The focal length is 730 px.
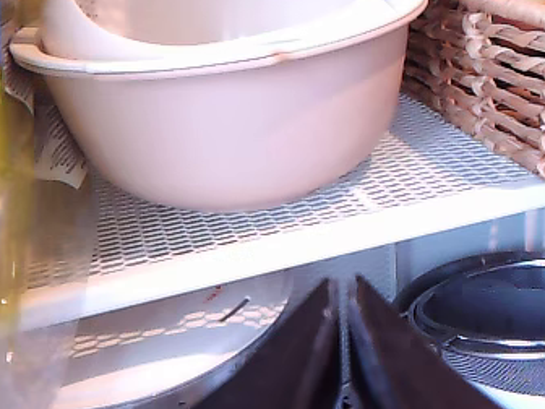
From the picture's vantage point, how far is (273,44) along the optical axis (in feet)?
1.134

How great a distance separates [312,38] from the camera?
351 millimetres

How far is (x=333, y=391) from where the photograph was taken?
11.9cm

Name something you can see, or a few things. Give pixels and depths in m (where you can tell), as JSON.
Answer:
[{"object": "shelf", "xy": [437, 182]}, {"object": "beige bowl", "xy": [227, 90], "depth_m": 0.365}]

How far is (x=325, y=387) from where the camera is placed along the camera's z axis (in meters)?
0.110

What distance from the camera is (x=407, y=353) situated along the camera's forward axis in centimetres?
10.2

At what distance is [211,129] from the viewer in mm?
378
